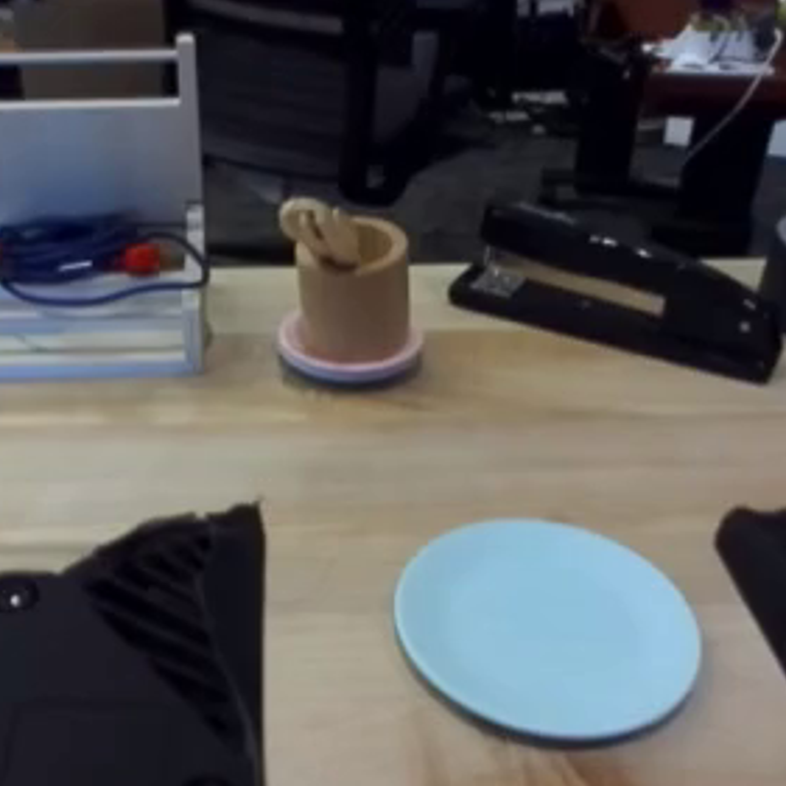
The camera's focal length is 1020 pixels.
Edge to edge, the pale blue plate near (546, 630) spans 4.5 inches.
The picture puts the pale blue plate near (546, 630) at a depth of 15.5 inches.
